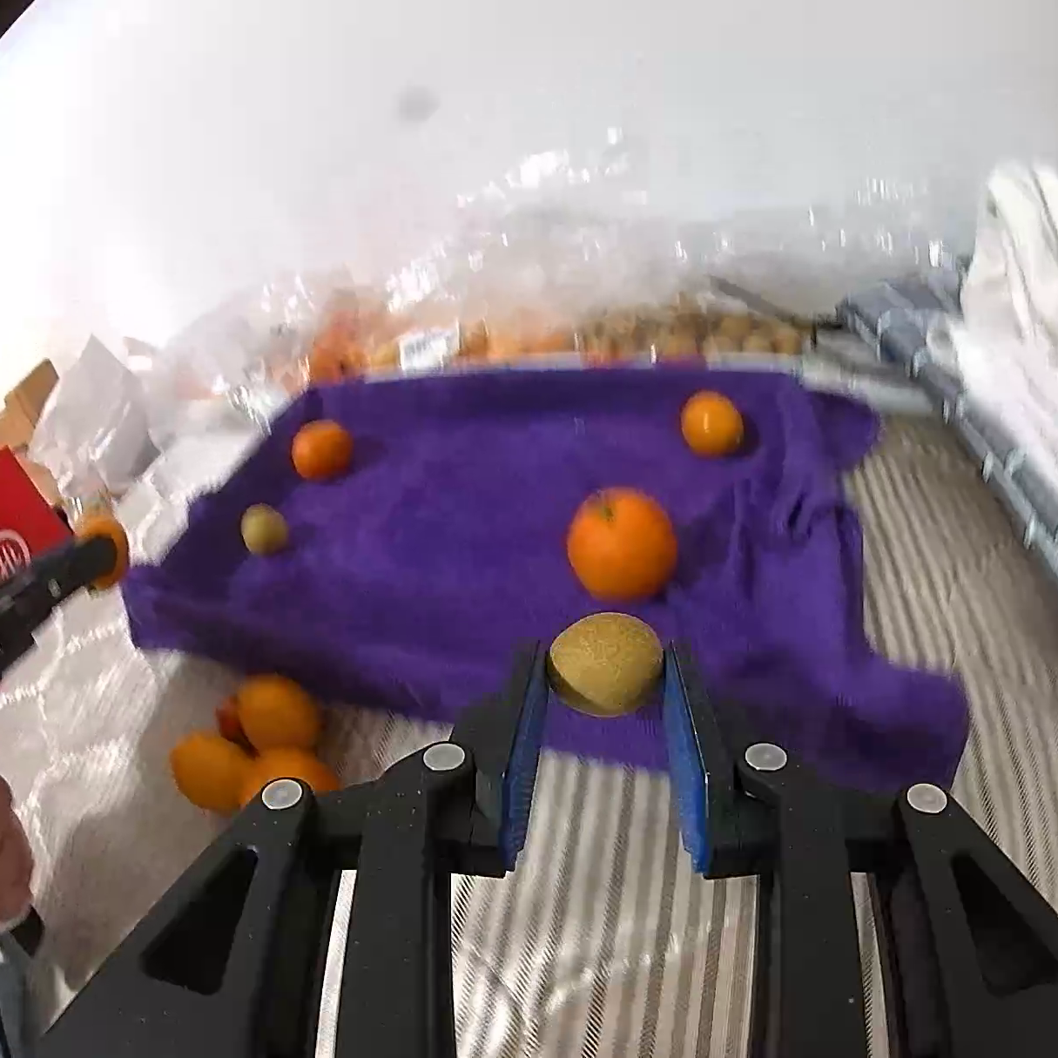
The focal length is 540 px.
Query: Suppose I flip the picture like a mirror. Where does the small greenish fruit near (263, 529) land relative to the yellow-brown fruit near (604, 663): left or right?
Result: Right.
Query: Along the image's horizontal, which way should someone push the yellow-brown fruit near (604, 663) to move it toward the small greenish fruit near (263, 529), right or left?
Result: Left.
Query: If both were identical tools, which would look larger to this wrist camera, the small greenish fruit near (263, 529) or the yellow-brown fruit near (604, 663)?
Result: The yellow-brown fruit.
